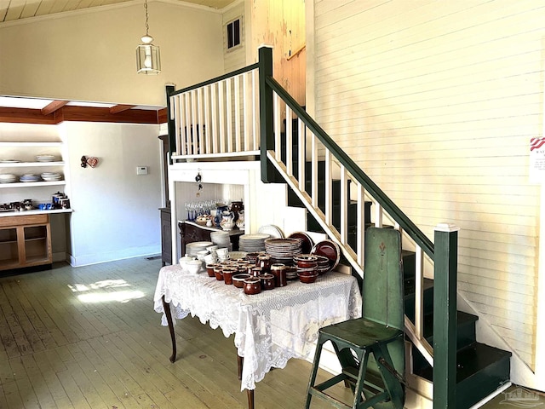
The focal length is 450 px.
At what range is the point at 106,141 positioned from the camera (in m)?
7.55

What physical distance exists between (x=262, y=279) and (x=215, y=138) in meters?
2.04

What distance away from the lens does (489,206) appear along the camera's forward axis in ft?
10.6

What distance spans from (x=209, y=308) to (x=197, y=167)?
2.15 metres

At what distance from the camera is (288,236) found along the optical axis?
3.66 metres

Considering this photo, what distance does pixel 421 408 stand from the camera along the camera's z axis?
2824 millimetres

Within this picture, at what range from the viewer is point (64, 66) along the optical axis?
5.34 metres

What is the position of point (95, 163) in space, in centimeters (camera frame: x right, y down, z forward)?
(-293, -68, 740)

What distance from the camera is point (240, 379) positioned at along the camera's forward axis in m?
3.32

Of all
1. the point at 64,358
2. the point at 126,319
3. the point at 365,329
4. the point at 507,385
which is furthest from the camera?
the point at 126,319

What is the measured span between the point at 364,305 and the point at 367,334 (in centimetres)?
29

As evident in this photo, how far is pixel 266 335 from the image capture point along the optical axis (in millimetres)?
2643

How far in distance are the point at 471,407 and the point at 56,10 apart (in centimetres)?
563

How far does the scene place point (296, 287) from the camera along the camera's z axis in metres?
2.93

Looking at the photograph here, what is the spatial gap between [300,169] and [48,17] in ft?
12.6

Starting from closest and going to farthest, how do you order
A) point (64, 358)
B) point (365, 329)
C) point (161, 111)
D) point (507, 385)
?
point (365, 329), point (507, 385), point (64, 358), point (161, 111)

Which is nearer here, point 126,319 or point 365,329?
point 365,329

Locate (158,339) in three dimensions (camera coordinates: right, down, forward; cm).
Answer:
(-105, 125, 414)

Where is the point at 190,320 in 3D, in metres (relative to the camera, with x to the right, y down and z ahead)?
(-0.85, 1.20, 4.62)

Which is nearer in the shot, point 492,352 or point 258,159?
point 492,352

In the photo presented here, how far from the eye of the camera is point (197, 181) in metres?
4.72

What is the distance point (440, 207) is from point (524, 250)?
692mm

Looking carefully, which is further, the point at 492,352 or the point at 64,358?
the point at 64,358
